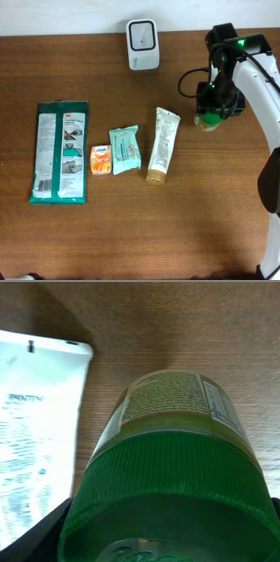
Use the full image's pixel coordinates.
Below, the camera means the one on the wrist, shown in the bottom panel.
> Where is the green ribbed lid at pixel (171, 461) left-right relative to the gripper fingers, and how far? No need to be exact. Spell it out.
Right by one millimetre.
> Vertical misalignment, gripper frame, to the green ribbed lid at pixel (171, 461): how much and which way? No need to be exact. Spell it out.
Up by thirty-three millimetres.
